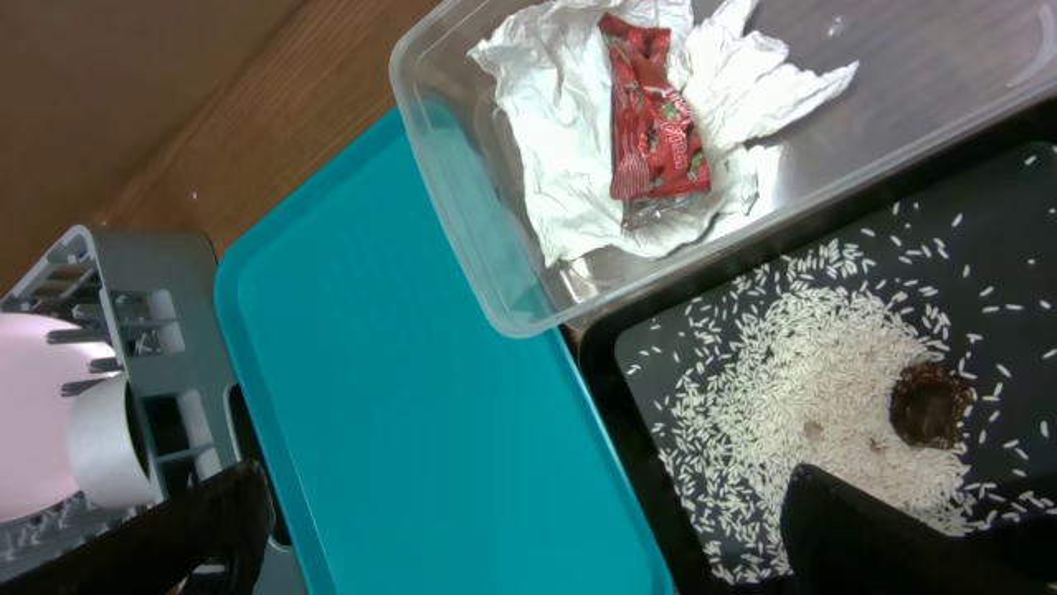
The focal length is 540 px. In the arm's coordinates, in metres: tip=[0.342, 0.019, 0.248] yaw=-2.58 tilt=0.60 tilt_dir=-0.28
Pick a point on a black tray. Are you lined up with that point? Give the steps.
Black tray: at (981, 162)
Spot straight below the gripper: (698, 356)
Error right in the image ~ 0.137 m
Error up in the image ~ 0.104 m
Image right, in the arm's axes = (cos(yaw), sin(yaw)) = (cos(-2.58), sin(-2.58)) = (-0.846, -0.533)
Image up, in the arm's axes = (-sin(yaw), cos(yaw)) = (0.533, -0.846)
Move = error right * image right + error up * image up = 0.137 * (-0.846, -0.533) + 0.104 * (0.533, -0.846) = (-0.060, -0.161) m
New position = tip + move = (0.342, 0.019) + (-0.060, -0.161) = (0.282, -0.142) m
Distance to move = sqrt((-0.060)**2 + (-0.161)**2) = 0.172 m
Lined up (within 0.02 m)? 0.172 >= 0.02, so no
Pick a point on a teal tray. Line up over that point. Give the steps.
Teal tray: at (453, 488)
Spot straight below the gripper: (698, 356)
Error right in the image ~ -0.175 m
Error up in the image ~ -0.107 m
Image right, in the arm's axes = (cos(yaw), sin(yaw)) = (cos(-2.58), sin(-2.58)) = (-0.846, -0.533)
Image up, in the arm's axes = (-sin(yaw), cos(yaw)) = (0.533, -0.846)
Move = error right * image right + error up * image up = -0.175 * (-0.846, -0.533) + (-0.107) * (0.533, -0.846) = (0.091, 0.184) m
New position = tip + move = (0.342, 0.019) + (0.091, 0.184) = (0.433, 0.203) m
Distance to move = sqrt(0.091**2 + 0.184**2) = 0.205 m
Lined up before moving (within 0.02 m)? 0.205 >= 0.02, so no
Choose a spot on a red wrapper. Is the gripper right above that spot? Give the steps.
Red wrapper: at (658, 156)
Spot straight below the gripper: (698, 356)
Error right in the image ~ -0.016 m
Error up in the image ~ 0.112 m
Image right, in the arm's axes = (cos(yaw), sin(yaw)) = (cos(-2.58), sin(-2.58)) = (-0.846, -0.533)
Image up, in the arm's axes = (-sin(yaw), cos(yaw)) = (0.533, -0.846)
Move = error right * image right + error up * image up = -0.016 * (-0.846, -0.533) + 0.112 * (0.533, -0.846) = (0.073, -0.086) m
New position = tip + move = (0.342, 0.019) + (0.073, -0.086) = (0.415, -0.067) m
Distance to move = sqrt(0.073**2 + (-0.086)**2) = 0.113 m
Lined up (within 0.02 m)? 0.113 >= 0.02, so no
